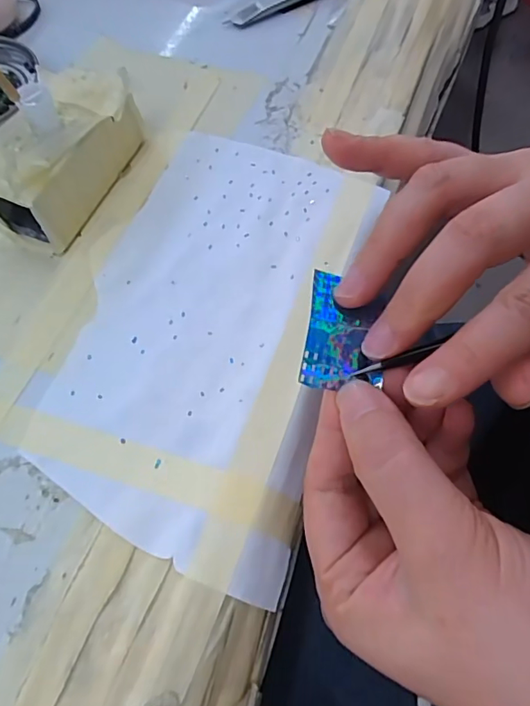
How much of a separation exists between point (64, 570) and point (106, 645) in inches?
1.17

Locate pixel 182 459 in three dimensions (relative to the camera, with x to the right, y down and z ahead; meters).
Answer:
(-0.030, 0.039, 0.186)

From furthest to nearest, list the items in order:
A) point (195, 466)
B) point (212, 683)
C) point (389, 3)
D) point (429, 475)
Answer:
point (389, 3), point (195, 466), point (212, 683), point (429, 475)

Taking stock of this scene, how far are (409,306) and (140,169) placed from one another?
165mm

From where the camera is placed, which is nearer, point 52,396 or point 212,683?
point 212,683

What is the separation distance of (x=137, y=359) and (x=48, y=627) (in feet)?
0.316

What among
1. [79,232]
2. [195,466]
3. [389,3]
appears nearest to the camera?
[195,466]

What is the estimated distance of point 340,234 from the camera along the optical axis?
0.224m

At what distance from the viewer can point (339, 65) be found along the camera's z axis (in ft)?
0.897

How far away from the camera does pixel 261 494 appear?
0.587 feet

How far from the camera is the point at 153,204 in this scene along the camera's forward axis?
240 mm

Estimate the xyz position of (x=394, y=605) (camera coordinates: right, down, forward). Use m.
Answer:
(0.037, 0.071, 0.142)

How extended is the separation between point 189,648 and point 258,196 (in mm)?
185

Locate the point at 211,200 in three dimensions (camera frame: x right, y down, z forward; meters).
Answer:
(-0.025, -0.072, 0.241)

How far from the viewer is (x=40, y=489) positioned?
0.617 feet

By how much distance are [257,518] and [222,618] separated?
0.032 meters

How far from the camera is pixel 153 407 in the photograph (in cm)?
19.7

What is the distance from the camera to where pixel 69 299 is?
222mm

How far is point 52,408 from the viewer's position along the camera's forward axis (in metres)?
0.201

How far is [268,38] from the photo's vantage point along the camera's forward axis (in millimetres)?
292

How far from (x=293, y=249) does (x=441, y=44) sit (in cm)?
16.7

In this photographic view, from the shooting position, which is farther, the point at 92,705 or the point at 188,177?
the point at 188,177

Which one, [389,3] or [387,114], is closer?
[387,114]
